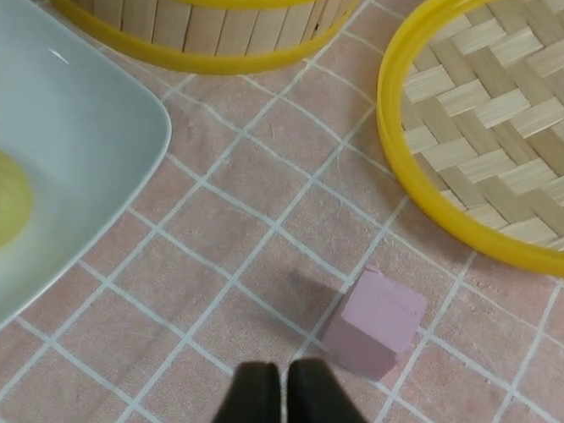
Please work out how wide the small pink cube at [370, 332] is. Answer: 3.7 centimetres
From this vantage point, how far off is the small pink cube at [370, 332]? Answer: 35.4 centimetres
